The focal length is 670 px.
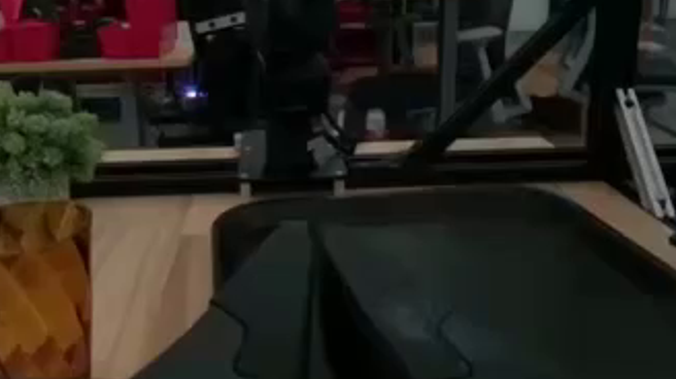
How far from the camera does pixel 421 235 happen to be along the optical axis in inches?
25.49

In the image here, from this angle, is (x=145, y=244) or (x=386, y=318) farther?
(x=145, y=244)

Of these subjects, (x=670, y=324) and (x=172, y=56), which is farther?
(x=172, y=56)

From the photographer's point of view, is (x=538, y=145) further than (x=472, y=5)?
No

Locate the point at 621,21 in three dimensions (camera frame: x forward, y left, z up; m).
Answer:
(0.763, -0.311, 0.187)

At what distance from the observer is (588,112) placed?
0.816 meters

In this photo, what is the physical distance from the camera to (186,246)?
0.642m

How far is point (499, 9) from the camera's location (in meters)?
2.536

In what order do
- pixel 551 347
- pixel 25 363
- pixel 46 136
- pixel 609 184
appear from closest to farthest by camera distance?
pixel 25 363 → pixel 551 347 → pixel 46 136 → pixel 609 184

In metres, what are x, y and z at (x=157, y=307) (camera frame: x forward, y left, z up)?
(0.532, 0.146, -0.095)

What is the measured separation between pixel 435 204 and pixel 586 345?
0.259m

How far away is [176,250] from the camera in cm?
63.2

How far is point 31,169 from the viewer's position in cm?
62.6

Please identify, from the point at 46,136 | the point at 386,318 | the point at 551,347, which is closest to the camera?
the point at 386,318

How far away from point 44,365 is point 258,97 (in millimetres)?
419

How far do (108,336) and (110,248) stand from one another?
0.160m

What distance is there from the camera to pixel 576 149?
0.855 meters

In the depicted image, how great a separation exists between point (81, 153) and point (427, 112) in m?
1.996

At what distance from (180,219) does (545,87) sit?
262.9 cm

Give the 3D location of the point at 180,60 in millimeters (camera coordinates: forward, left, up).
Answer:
(2006, 490, 398)

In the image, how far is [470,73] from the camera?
2.515 m

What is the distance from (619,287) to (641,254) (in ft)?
0.190

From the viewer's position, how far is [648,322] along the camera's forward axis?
51.8 cm
